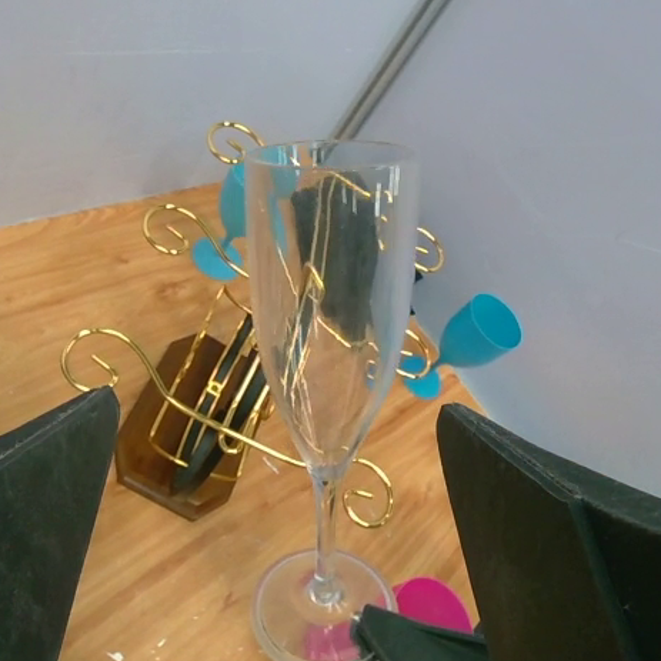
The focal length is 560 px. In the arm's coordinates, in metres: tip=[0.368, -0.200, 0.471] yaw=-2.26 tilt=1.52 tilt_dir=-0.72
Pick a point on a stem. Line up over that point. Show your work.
Stem: at (326, 586)
Where the gripper would land: (67, 633)
Offset right in the image ≈ 0.077 m
Offset up in the image ≈ -0.016 m (as if seen from straight overhead; perspective puts the point's pixel above the landing spot)
Image right, in the arm's axes = (cos(yaw), sin(yaw)) = (cos(-2.26), sin(-2.26)) = (-0.636, -0.772)
Image up, in the arm's axes = (-sin(yaw), cos(yaw)) = (0.772, -0.636)
Move = offset right × image right + offset up × image up = 0.077 × (-0.636, -0.772) + (-0.016) × (0.772, -0.636) = (-0.061, -0.049) m
New position = tip + move = (0.368, -0.200) + (-0.061, -0.049) = (0.307, -0.249) m
Length of the move = √((-0.061)² + (-0.049)²) = 0.078 m
Lined up before moving (within 0.02 m)? 0.078 ≥ 0.02, so no
